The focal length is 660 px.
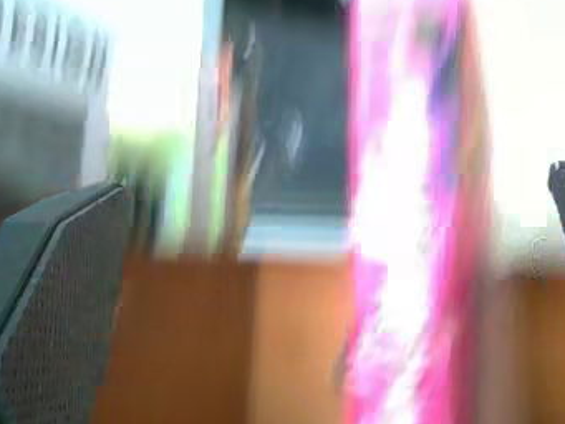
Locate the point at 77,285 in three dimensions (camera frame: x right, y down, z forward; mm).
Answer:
(-26, 9, 83)

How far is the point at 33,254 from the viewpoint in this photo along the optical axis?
0.246ft

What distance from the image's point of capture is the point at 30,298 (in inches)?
2.77

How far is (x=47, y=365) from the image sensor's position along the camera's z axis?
7.5 cm

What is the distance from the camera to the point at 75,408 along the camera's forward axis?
0.271 ft

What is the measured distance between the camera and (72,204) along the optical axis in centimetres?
8.7

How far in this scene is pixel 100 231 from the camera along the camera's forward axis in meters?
0.092

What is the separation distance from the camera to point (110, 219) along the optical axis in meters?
0.096

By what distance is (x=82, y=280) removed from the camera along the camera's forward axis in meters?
0.085

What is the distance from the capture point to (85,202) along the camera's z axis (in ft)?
0.288
